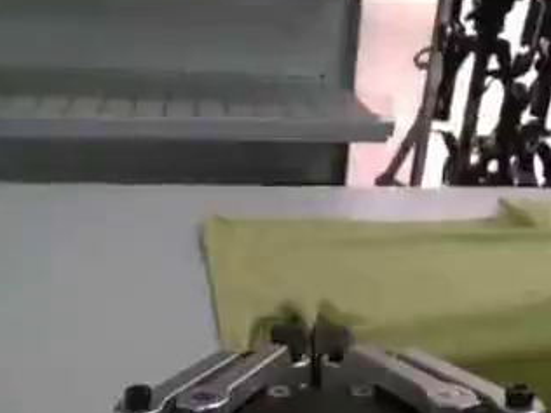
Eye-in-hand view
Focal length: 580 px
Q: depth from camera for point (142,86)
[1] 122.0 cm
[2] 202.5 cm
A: [1]
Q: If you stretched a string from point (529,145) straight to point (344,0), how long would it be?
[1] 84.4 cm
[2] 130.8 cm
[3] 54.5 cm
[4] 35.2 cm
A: [3]
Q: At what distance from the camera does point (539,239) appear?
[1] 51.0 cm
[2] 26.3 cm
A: [1]
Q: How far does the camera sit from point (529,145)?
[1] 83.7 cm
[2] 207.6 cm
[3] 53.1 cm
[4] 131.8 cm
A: [4]
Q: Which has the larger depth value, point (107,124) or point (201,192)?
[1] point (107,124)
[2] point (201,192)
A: [1]
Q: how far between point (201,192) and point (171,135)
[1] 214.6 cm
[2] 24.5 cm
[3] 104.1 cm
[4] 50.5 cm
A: [4]
